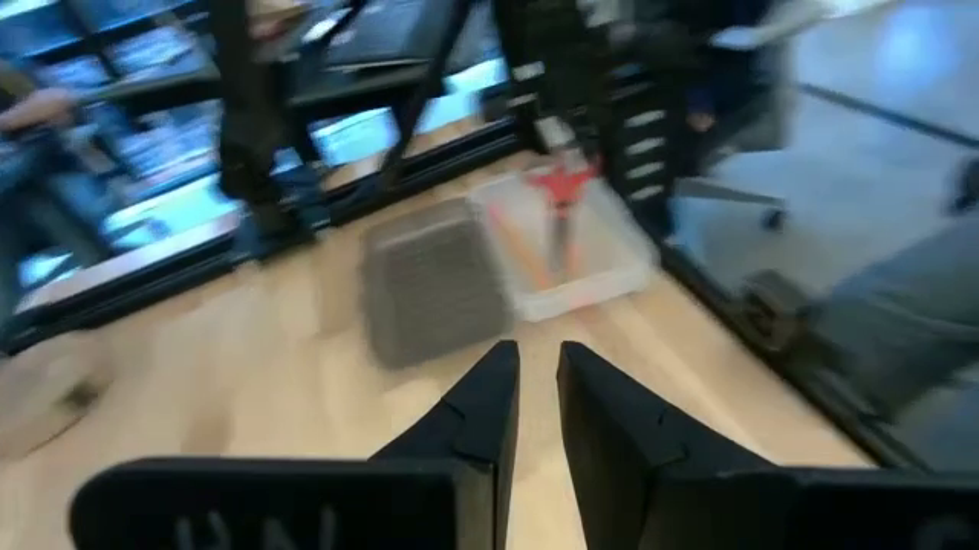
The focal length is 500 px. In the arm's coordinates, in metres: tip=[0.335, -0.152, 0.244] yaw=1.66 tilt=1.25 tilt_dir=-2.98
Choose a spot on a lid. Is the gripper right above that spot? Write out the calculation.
Lid: pixel (436, 283)
Where the gripper would land: below the picture
Offset right in the picture ≈ -0.126 m
Offset up in the picture ≈ 0.335 m
Picture right, in the arm's axes = (cos(yaw), sin(yaw)) = (cos(1.66), sin(1.66)) = (-0.089, 0.996)
Picture up, in the arm's axes = (-sin(yaw), cos(yaw)) = (-0.996, -0.089)
Move = offset right · picture right + offset up · picture up = -0.126 · (-0.089, 0.996) + 0.335 · (-0.996, -0.089) = (-0.322, -0.155) m
Goal = tip + move = (0.335, -0.152) + (-0.322, -0.155) = (0.013, -0.307) m
Distance to move = √((-0.322)² + (-0.155)²) = 0.357 m
Lined up (within 0.02 m)? 0.357 ≥ 0.02, so no
